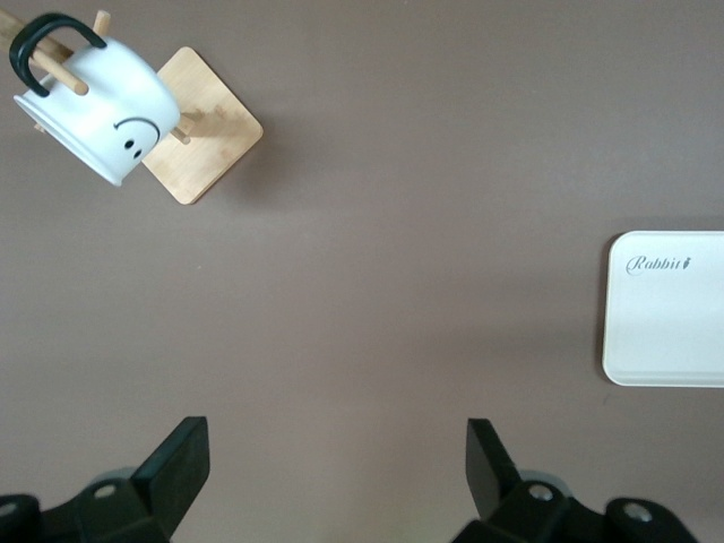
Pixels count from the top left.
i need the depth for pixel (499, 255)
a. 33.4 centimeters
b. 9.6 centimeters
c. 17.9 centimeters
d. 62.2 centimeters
d
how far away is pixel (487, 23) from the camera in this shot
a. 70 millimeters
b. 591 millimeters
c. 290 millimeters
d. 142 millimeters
b
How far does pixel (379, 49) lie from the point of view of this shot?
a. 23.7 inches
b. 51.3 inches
a
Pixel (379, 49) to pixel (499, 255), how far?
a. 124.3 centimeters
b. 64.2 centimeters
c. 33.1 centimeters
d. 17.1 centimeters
c
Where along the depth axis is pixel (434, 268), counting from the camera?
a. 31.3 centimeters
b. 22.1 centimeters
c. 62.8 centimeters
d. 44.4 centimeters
c
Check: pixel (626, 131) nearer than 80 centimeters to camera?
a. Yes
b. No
a
